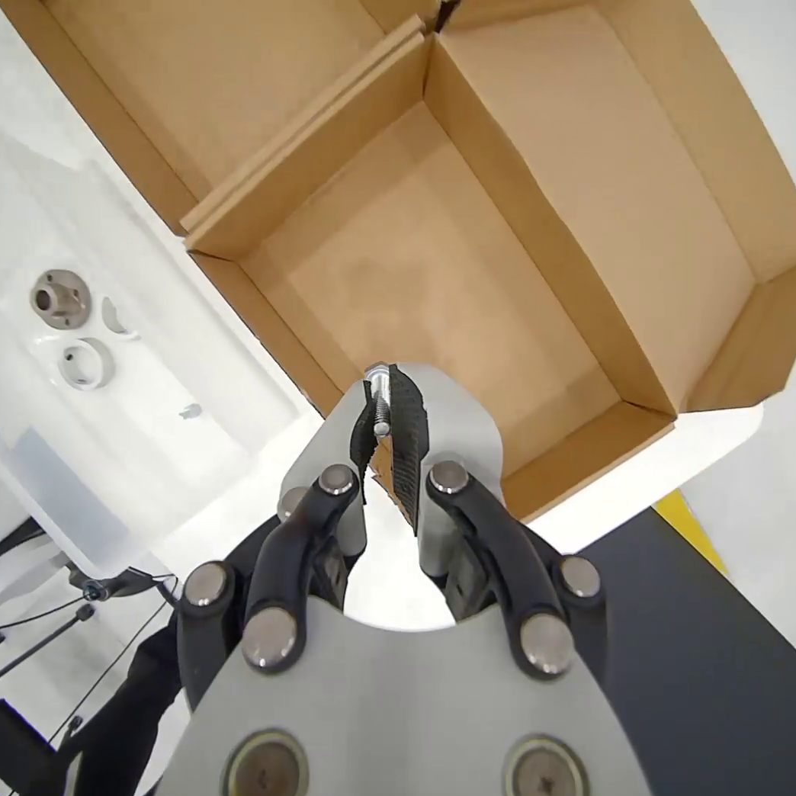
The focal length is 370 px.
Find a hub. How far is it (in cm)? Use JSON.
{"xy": [57, 300], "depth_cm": 31.0}
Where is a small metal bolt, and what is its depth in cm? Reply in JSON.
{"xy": [380, 396], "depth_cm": 12.6}
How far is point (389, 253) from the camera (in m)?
0.307
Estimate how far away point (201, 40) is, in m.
0.271
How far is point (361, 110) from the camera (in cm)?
24.3
